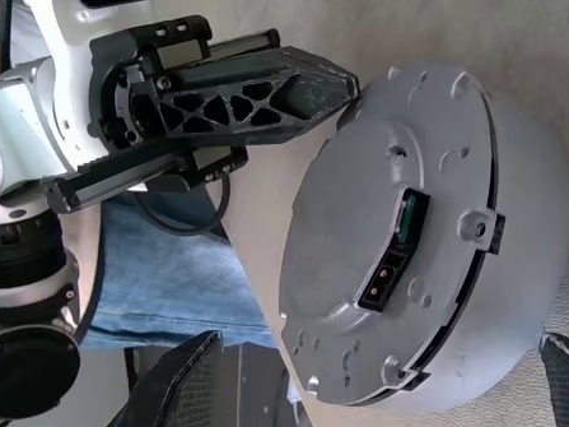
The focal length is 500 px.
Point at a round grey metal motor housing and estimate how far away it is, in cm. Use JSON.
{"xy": [429, 236], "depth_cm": 10.9}
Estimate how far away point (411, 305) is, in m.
0.11
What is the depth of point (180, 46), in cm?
17.0
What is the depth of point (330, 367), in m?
0.13
